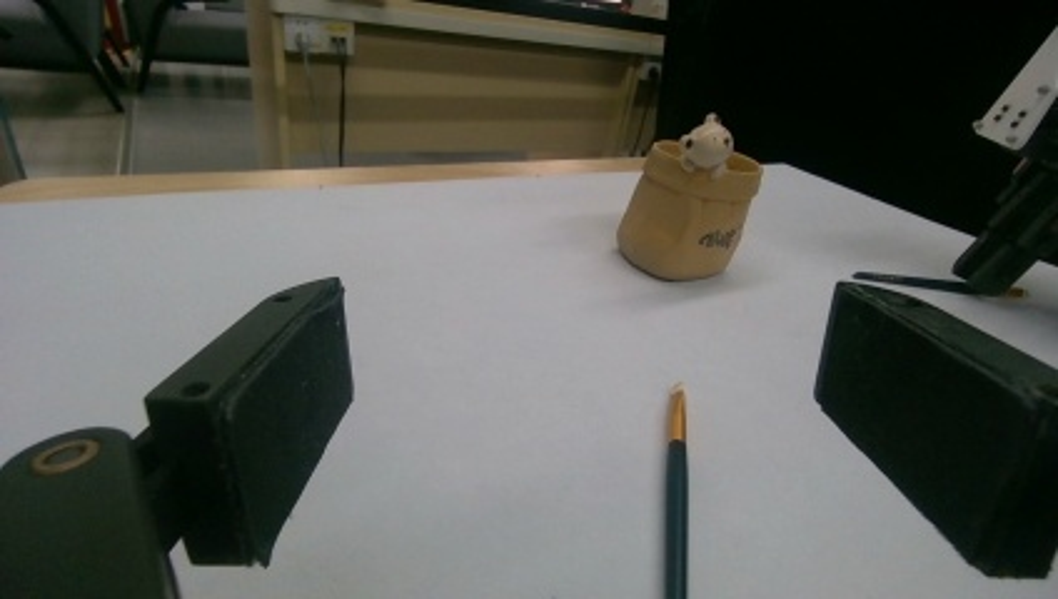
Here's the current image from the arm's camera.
Operator: the holder at x=689, y=213 how wide
Robot: about 7.4 centimetres
